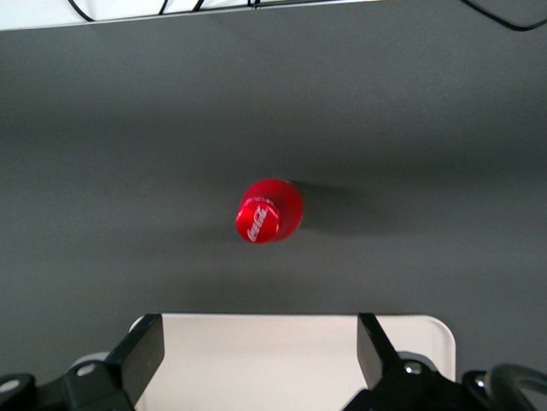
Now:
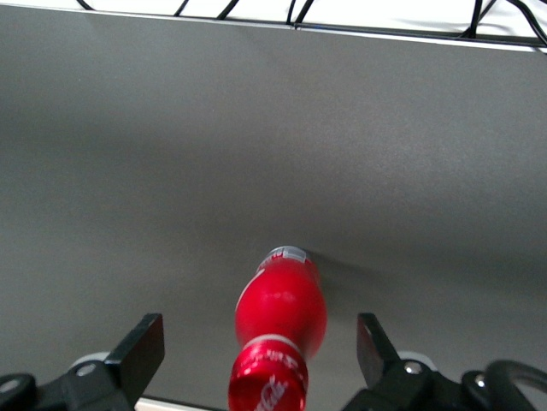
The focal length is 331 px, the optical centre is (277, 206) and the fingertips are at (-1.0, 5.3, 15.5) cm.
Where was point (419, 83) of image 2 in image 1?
[358, 35]
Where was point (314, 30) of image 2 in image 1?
[271, 7]
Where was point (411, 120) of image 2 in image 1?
[356, 65]
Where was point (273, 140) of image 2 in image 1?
[252, 100]
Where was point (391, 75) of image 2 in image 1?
[336, 33]
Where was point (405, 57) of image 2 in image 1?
[345, 16]
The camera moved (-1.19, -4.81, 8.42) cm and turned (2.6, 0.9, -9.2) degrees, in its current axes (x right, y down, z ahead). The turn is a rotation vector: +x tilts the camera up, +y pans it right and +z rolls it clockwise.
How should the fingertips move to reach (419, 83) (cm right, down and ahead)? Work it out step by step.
In image 1: (358, 35)
Lens distortion: small
Without the rotation = (358, 35) rotated by (-2.6, -0.9, 9.2) degrees = (375, 68)
Disparity in x = 375 − 419 = -44 px
Pixels from centre = 375 − 277 = 98 px
Depth = (focal length × move right − pixels from centre × move ahead) ÷ disparity = (331 × (-1.19) − 98 × 8.42) ÷ (-44) = (-393.89 − 825.16) ÷ (-44) = -1219.05 ÷ (-44) = 27.7 cm
Right of the camera ≈ 12.0 cm
Down from the camera ≈ -10.4 cm
Offset = (right, down, depth) − fingertips = (12.0, -10.4, 27.7) − (-1.0, 5.3, 15.5) = (13.0, -15.7, 12.2) cm
Between the fingers? no
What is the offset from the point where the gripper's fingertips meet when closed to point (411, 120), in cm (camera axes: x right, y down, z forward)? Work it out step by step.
In image 1: (356, 65)
Lens distortion: small
Without the rotation = (356, 65) rotated by (-2.6, -0.9, 9.2) degrees = (369, 96)
Disparity in x = 369 − 411 = -42 px
Pixels from centre = 369 − 277 = 92 px
Depth = (focal length × move right − pixels from centre × move ahead) ÷ disparity = (331 × (-1.19) − 92 × 8.42) ÷ (-42) = (-393.89 − 774.64) ÷ (-42) = -1168.53 ÷ (-42) = 27.8 cm
Right of the camera = (x − centre x) × depth ÷ focal length = (411 − 277) × 27.8 ÷ 331 = 11.3 cm
Down from the camera = (y − centre y) × depth ÷ focal length = (120 − 206) × 27.8 ÷ 331 = -7.2 cm
Offset = (right, down, depth) − fingertips = (11.3, -7.2, 27.8) − (-1.0, 5.3, 15.5) = (12.3, -12.5, 12.3) cm
Between the fingers? no
